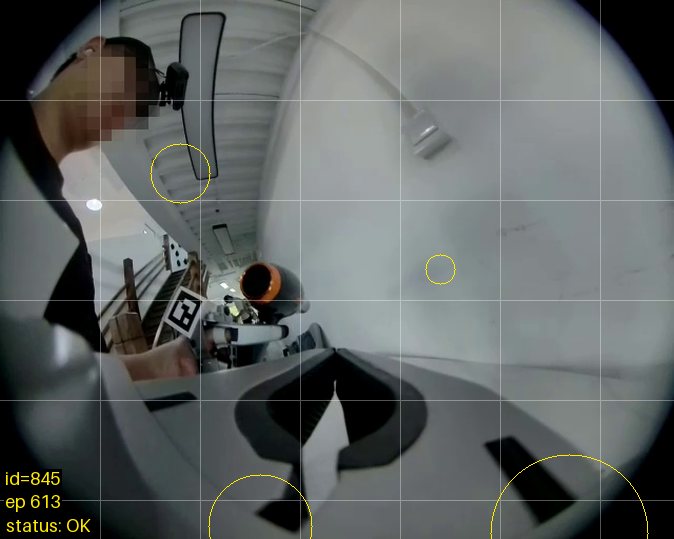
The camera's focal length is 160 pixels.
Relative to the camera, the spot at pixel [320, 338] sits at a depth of 118 centimetres.
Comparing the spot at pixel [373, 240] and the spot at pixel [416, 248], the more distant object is the spot at pixel [373, 240].
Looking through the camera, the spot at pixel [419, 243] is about 39 centimetres away.
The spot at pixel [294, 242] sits 120 centimetres from the camera.
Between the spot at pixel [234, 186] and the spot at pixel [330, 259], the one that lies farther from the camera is the spot at pixel [234, 186].
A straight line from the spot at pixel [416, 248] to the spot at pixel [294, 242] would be 98 centimetres long.
